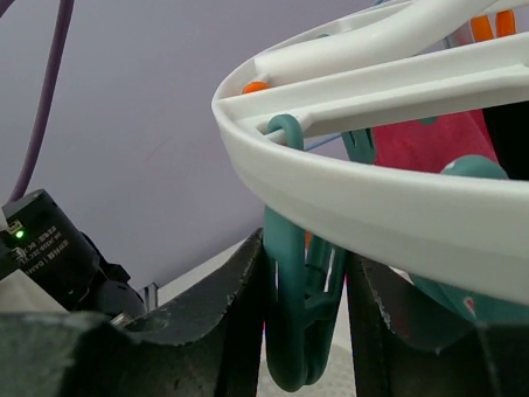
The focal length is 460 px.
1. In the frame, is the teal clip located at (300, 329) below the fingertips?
yes
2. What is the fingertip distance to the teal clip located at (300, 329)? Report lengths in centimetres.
roughly 3.0 centimetres
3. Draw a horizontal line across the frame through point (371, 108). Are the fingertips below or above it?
below
